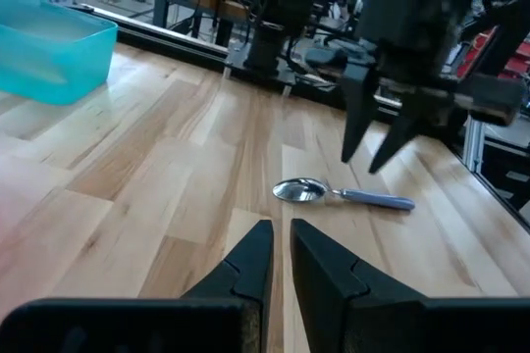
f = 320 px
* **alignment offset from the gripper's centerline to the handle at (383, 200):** Right: 5 inches, down: 3 inches.
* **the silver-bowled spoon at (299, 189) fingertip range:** 8 inches.
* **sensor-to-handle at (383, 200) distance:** 13 inches.
